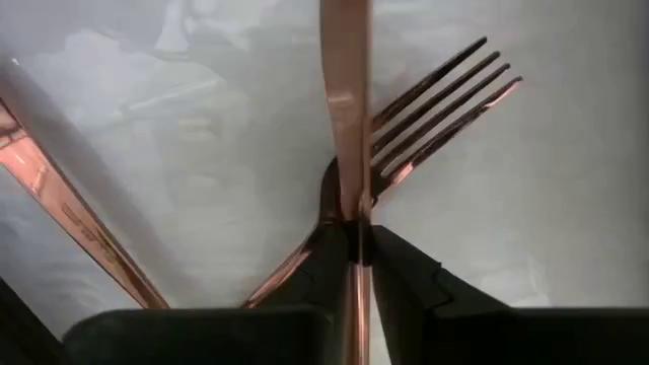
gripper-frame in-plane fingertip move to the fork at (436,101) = 0.025 m right and 0.045 m up
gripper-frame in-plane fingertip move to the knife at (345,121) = 0.004 m left and 0.039 m up
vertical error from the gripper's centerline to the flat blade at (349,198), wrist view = 0.015 m up
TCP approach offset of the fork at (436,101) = 0.013 m
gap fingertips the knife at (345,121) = 0.040 m
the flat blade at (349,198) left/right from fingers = 0.003 m left
